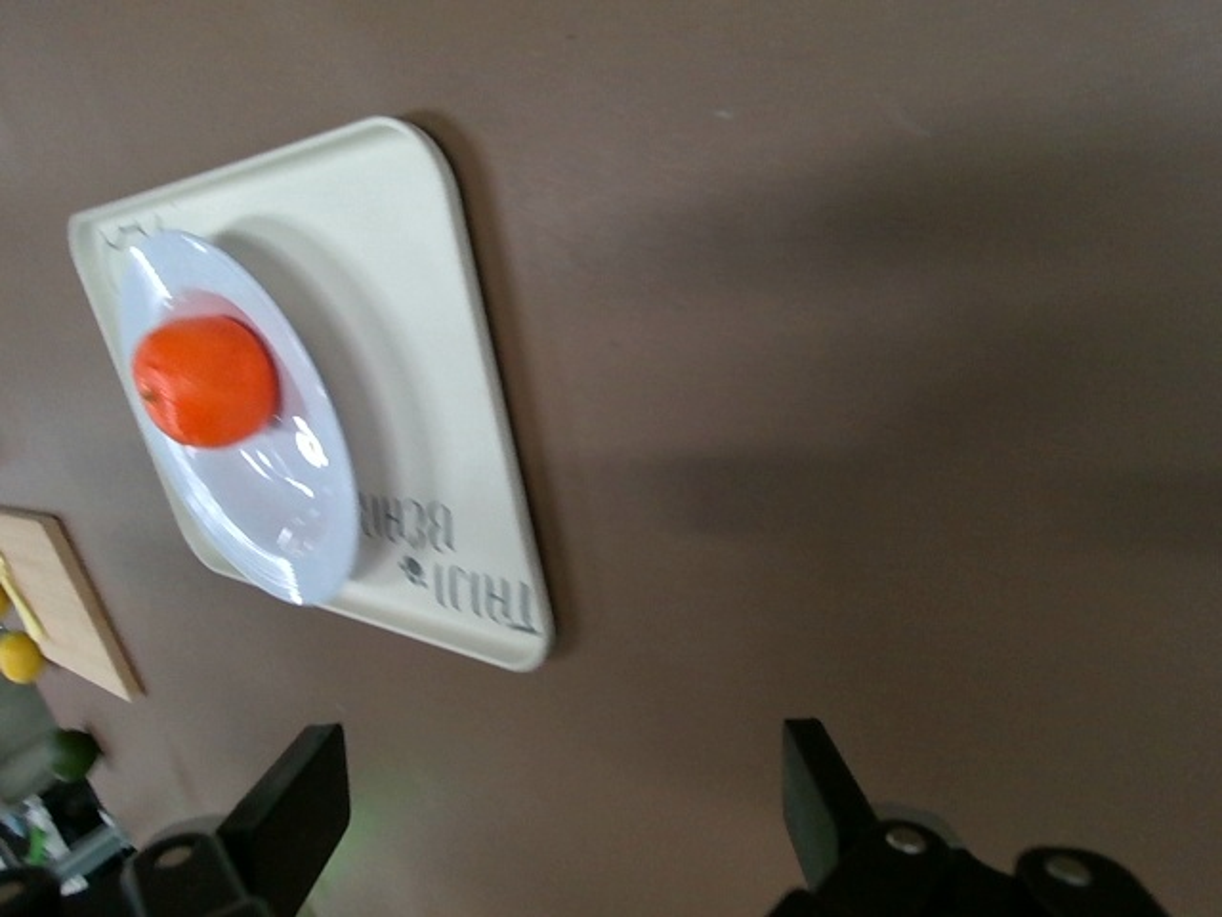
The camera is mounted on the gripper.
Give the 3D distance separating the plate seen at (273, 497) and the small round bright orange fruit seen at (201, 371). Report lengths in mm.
About 130 millimeters.
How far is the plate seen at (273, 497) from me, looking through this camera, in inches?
The depth is 19.2 inches.
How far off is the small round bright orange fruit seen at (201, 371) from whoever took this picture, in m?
Close to 0.380 meters.
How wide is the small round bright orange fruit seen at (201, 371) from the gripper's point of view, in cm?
I'd say 6.6 centimeters.
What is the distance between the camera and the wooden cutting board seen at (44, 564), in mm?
I'd say 858 millimeters.
